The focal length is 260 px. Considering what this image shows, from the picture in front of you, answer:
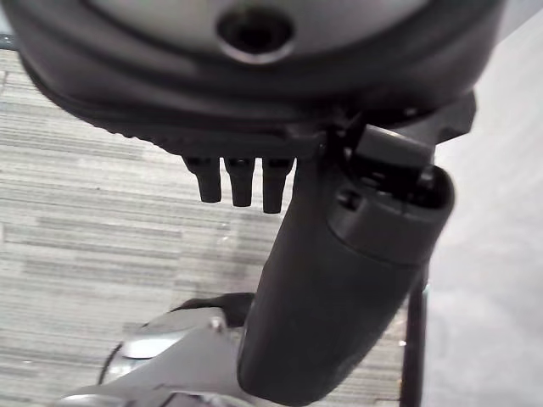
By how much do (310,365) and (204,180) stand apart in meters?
0.10

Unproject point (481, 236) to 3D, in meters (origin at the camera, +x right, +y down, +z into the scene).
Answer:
(0.400, 0.047, 0.477)

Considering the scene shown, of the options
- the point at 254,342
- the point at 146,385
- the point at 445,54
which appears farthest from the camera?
the point at 146,385

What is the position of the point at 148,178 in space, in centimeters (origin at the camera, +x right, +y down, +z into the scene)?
(-30.1, -8.3, 62.5)

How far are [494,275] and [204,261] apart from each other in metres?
0.57

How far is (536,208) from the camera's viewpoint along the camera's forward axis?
0.38 metres

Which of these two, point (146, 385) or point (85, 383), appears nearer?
point (146, 385)

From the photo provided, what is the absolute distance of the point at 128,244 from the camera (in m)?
0.60

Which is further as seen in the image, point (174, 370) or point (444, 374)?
point (444, 374)

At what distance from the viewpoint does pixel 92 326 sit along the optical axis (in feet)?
1.87

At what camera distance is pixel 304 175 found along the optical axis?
0.203 ft

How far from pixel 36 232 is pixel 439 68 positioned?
0.80 m

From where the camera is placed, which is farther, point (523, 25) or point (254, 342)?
point (523, 25)

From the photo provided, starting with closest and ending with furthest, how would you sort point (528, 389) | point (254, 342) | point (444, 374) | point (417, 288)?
point (254, 342) < point (528, 389) < point (444, 374) < point (417, 288)

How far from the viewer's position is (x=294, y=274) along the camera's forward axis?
66 millimetres

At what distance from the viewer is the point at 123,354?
11.42 inches

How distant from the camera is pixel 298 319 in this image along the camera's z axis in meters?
0.07

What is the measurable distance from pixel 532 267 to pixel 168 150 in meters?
0.54

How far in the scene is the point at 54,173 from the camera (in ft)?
2.02

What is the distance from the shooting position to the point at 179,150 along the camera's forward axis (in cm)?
6.8

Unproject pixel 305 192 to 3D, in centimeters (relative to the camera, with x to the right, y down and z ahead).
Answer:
(0.9, -0.5, 6.1)

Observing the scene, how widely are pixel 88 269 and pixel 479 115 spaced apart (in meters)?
0.91

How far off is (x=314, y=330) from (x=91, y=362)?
70.0 centimetres
